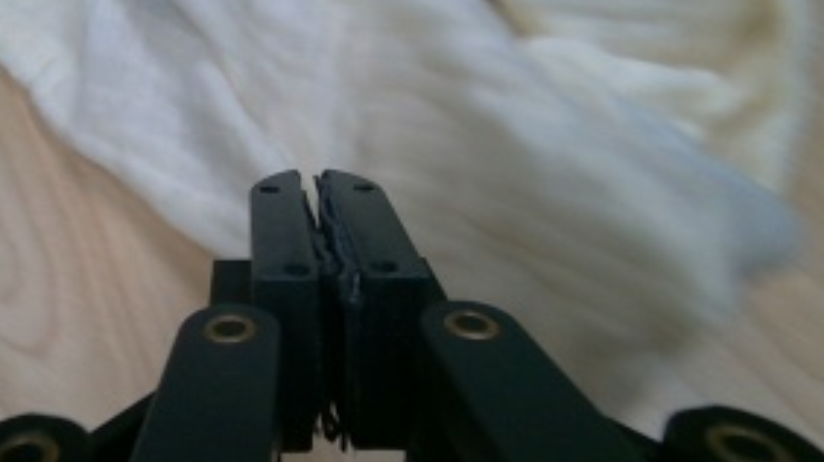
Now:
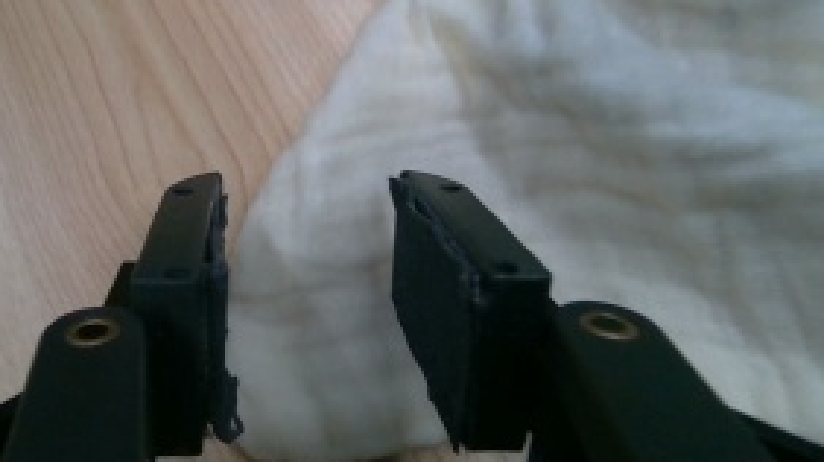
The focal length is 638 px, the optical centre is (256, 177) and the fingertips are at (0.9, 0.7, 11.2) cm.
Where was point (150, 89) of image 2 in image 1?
out of view
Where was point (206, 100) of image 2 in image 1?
[24, 196]
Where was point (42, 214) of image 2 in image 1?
out of view
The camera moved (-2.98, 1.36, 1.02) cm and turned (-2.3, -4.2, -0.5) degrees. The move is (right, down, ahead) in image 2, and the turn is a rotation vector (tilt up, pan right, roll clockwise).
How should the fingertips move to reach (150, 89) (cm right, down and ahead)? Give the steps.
Match in image 1: out of view, so can't triangulate
Depth ≈ 13.4 cm
Right of the camera = (x − centre x) × depth / focal length = (150 − 256) × 13.4 / 638 = -2.2 cm
Down from the camera = (y − centre y) × depth / focal length = (89 − 177) × 13.4 / 638 = -1.8 cm
Offset = (right, down, depth) − fingertips = (-2.2, -1.8, 13.4) − (0.9, 0.7, 11.2) = (-3.1, -2.5, 2.2) cm
If I closed now, would that point be between the fingertips? no
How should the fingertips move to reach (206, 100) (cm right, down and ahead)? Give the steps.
Match in image 1: (24, 196)
Lens distortion: small
Corrected for the turn = (24, 196) rotated by (2.3, 4.2, 0.5) degrees = (76, 168)
Disparity in x = 76 − 206 = -130 px
Pixels from centre = 76 − 256 = -180 px
Depth = (focal length × move right − pixels from centre × move ahead) / disparity = (638 × (-2.98) − (-180) × 1.02) / (-130) = (-1901.24 − (-183.6)) / (-130) = -1717.64 / (-130) = 13.2 cm
Right of the camera = (x − centre x) × depth / focal length = (206 − 256) × 13.2 / 638 = -1.0 cm
Down from the camera = (y − centre y) × depth / focal length = (100 − 177) × 13.2 / 638 = -1.6 cm
Offset = (right, down, depth) − fingertips = (-1.0, -1.6, 13.2) − (0.9, 0.7, 11.2) = (-1.9, -2.3, 2.0) cm
If I closed now, would that point be between the fingertips? no
